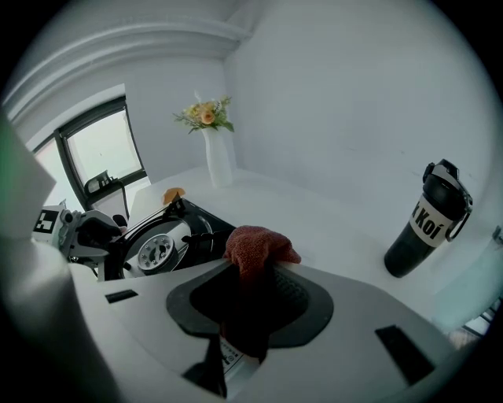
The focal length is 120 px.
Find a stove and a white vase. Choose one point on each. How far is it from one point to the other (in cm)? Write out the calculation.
Stove: pixel (159, 237), depth ~ 16.6 cm
White vase: pixel (218, 164), depth ~ 44.6 cm
Offset in the image plane ~ 20.8 cm
Depth offset = 44.6 - 16.6 = 28.0 cm
Distance = sqrt(offset in the image plane**2 + depth offset**2) = sqrt(20.8**2 + 28.0**2) = 34.9 cm
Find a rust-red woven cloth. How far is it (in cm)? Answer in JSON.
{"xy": [252, 246], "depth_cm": 9.8}
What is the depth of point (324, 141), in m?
0.63
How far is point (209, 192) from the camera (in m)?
0.46
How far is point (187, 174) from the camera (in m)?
0.70
